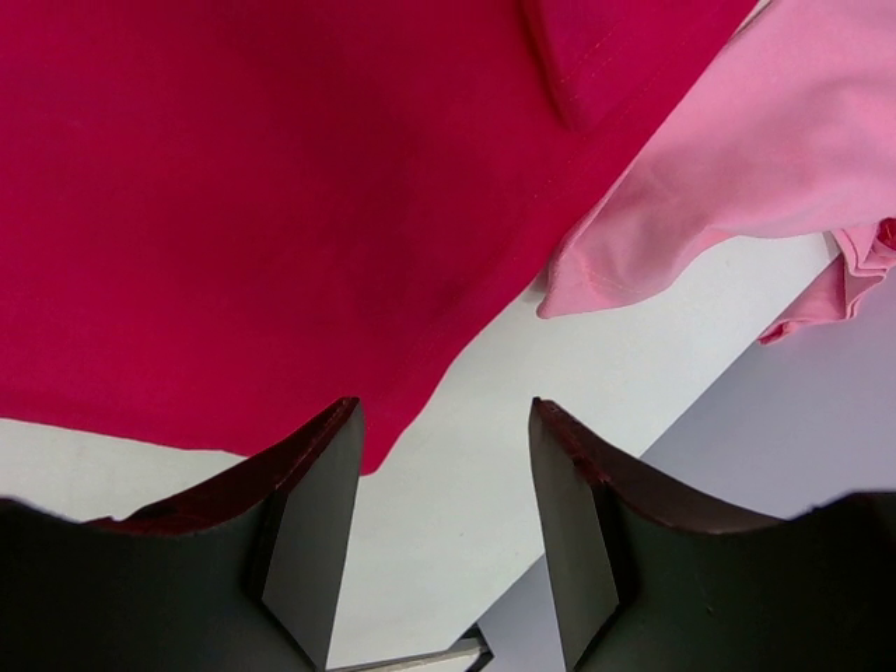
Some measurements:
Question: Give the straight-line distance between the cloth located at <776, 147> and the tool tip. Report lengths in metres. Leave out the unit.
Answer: 0.154

